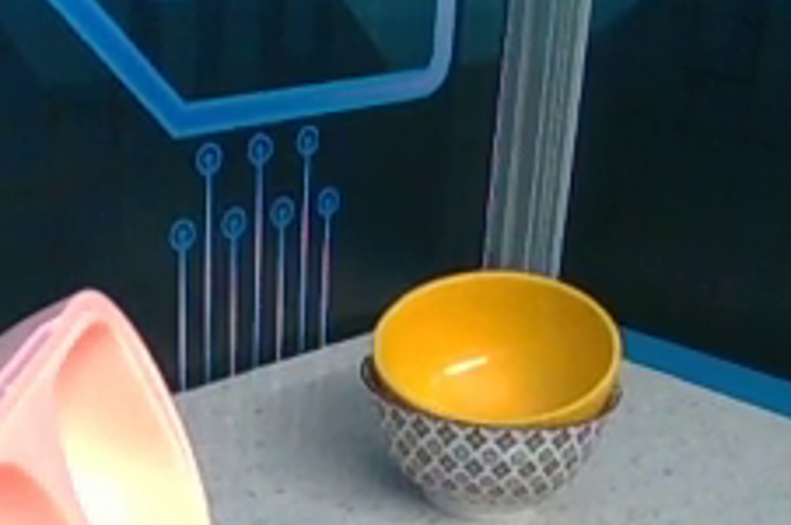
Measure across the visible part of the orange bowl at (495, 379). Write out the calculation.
Actual size: about 11.1 cm
Edges: (376, 348), (621, 348)
Apparent size = 621 - 376 = 245 px
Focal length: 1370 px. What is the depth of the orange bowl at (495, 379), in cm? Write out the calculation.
Distance = focal length * actual size / apparent size = 1370 * 11.1 / 245 = 62.1 cm
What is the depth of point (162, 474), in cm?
9.6
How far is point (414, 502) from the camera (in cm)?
63.8
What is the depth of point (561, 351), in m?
0.640
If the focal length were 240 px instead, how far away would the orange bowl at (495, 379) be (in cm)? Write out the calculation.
Distance = focal length * actual size / apparent size = 240 * 11.1 / 245 = 10.9 cm
